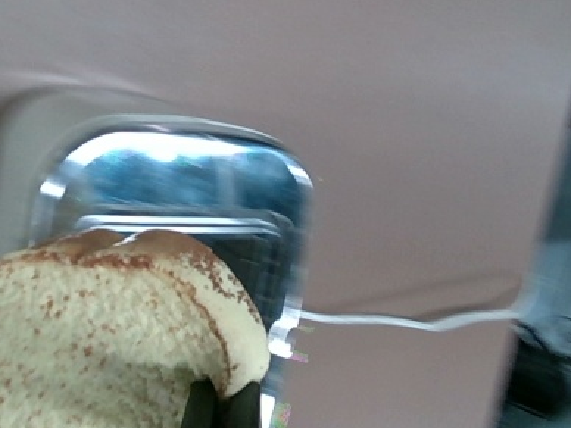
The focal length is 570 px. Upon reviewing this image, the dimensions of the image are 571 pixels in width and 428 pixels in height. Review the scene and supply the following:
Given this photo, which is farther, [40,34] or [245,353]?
[40,34]

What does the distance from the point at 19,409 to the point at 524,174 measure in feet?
2.193

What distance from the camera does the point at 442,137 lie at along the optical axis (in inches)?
24.45

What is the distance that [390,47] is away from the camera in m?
0.551

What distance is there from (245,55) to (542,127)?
42.1 cm

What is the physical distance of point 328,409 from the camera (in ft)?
2.107

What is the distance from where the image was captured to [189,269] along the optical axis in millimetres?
158

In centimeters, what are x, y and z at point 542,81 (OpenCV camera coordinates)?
(30.5, -15.8, 68.3)

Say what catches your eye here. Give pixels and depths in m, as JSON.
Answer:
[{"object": "slice", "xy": [68, 358], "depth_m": 0.165}]

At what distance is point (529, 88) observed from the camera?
0.674 m

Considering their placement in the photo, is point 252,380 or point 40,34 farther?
point 40,34

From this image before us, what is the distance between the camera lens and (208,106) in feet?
1.532

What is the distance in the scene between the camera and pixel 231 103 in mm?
477

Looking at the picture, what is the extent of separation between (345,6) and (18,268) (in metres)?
0.421

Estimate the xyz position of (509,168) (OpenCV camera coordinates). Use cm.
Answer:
(27.0, -5.5, 69.6)

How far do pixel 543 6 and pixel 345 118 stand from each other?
29.5 centimetres

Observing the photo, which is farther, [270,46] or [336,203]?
[336,203]

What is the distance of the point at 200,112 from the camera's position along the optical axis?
0.464m
